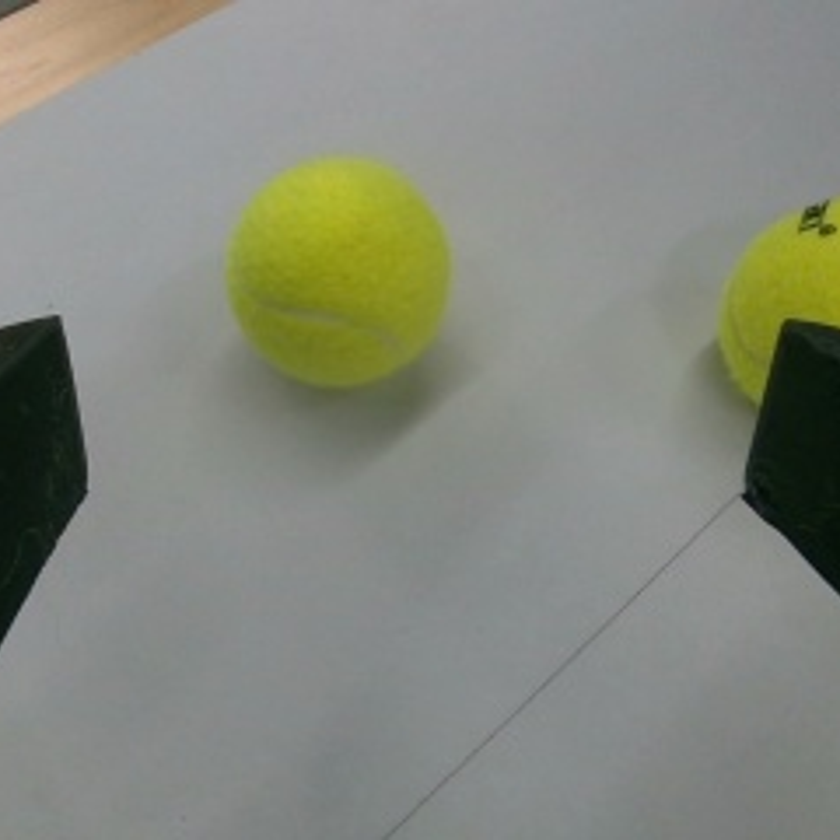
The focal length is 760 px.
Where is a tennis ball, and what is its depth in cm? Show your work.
Position in the image: (337, 253)
Endpoints: (288, 171), (388, 372)
Size in the image = √((388 − 288)² + (372 − 171)²) = 225 px
True size ≈ 6.1 cm
Depth = focal length × true size / size in the image = 760 × 6.1 / 225 = 20.6 cm
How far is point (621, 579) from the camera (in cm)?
21.4
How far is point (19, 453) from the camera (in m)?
0.08
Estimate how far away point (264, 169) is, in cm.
29.5
